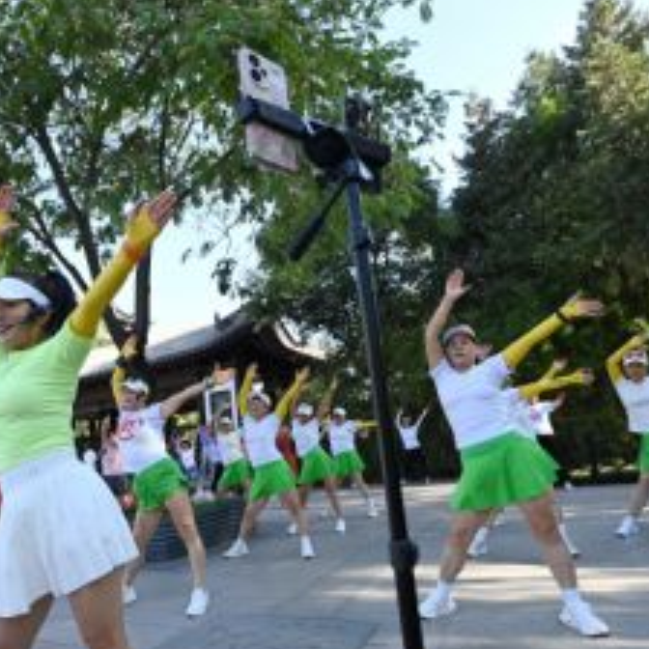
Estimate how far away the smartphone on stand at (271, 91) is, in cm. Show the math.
Opposite edges: (260, 54), (275, 168)
Real size ≈ 31.1 cm
Size in the image = √((275 - 260)² + (168 - 54)²) = 115 px
Focal length ≈ 670 px
Distance = focal length · real size / size in the image = 670 · 31.1 / 115 = 181.2 cm
